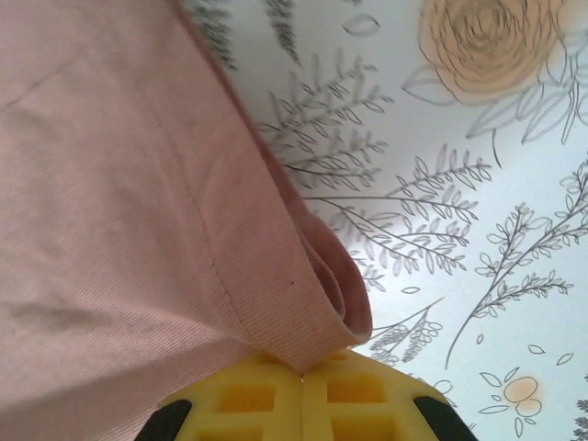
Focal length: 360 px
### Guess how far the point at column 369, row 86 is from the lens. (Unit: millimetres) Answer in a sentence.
In camera coordinates, the point at column 369, row 86 has a depth of 104 mm.

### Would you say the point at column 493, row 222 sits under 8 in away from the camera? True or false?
True

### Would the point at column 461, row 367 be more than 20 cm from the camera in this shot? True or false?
False

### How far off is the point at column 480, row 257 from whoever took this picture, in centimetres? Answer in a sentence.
Relative to the camera, the point at column 480, row 257 sits at a depth of 12.0 cm.

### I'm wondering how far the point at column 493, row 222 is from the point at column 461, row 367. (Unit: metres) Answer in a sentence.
The real-world distance between the point at column 461, row 367 and the point at column 493, row 222 is approximately 0.057 m.

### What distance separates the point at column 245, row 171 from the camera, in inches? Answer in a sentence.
The camera is separated from the point at column 245, row 171 by 3.5 in.

